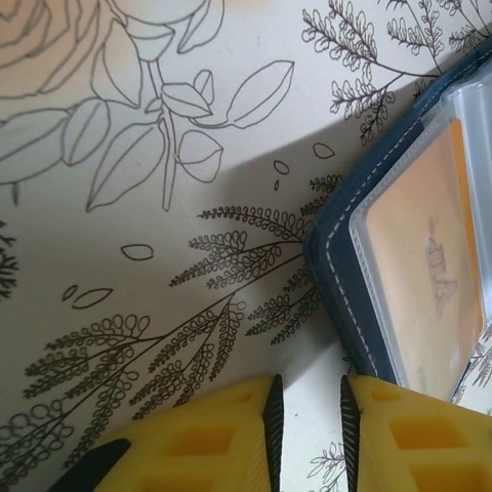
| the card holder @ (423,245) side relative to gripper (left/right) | right |
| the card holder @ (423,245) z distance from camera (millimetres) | 107 |
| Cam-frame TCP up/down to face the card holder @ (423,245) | up |
